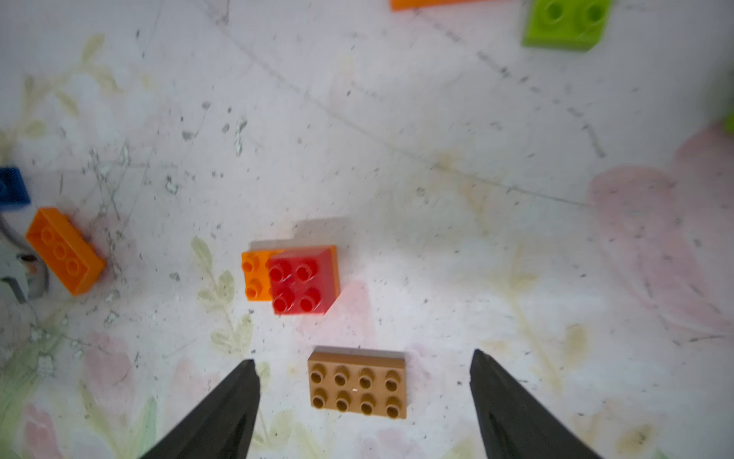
Query: Which side of the orange brick located at 67,254 do I put my fingers on to slide it closer to the gripper, left or right, in the camera view?
Result: left
Query: Swiping the small green lego located at 564,23 toward the gripper: right or left, from the camera's view?
Result: left
Query: Pushing the orange brick located at 67,254 from its left side in the image, would it travel toward the edge or the middle of the photo?
Result: the middle
Query: From which side of the photo should a sideways-moving cover start so that the long brown studded plastic brick located at 355,378 stays visible longer than the small green lego located at 564,23, left or right?
Result: right
Query: A rangefinder aimed at the orange brick located at 67,254 accidentally measured the small green lego located at 564,23 instead. Is the resulting reading for the orange brick located at 67,254 too high or too low?
Result: too low
